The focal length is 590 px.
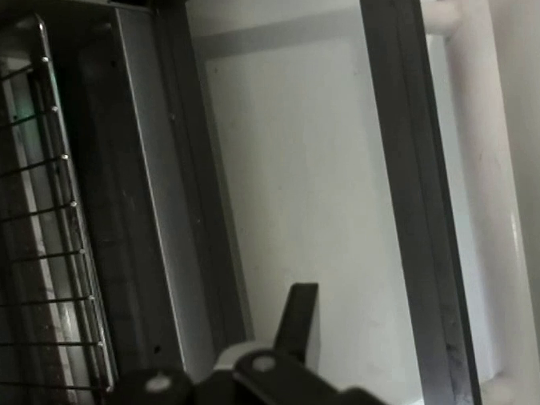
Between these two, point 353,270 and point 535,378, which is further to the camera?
point 353,270

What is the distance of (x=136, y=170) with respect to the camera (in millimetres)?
359

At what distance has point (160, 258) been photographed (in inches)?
13.77

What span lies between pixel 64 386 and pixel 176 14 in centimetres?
25.0

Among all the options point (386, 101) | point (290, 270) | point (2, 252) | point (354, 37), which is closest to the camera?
point (386, 101)

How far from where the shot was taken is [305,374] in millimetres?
111

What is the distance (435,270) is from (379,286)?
8.7 cm

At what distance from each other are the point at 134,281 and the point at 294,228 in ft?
0.407

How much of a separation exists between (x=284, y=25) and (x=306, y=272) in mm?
138

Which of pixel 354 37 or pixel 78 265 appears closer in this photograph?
pixel 354 37

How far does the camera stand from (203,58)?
375 mm

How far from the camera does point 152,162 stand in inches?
13.81

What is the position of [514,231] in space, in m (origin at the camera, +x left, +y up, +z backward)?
(-0.101, -0.012, -0.231)

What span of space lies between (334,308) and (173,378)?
22.0 centimetres

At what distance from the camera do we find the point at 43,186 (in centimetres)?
41.0

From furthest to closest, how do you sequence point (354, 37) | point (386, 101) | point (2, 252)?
point (2, 252), point (354, 37), point (386, 101)

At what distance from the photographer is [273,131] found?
13.58 inches

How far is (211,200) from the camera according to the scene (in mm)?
348

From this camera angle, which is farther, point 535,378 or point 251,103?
point 251,103

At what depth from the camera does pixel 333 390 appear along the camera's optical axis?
102mm

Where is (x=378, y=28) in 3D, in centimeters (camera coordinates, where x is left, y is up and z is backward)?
(-4.2, 6.7, -22.8)

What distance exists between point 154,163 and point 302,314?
23.1 cm

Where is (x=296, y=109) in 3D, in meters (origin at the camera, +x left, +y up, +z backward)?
(-0.015, 0.052, -0.333)
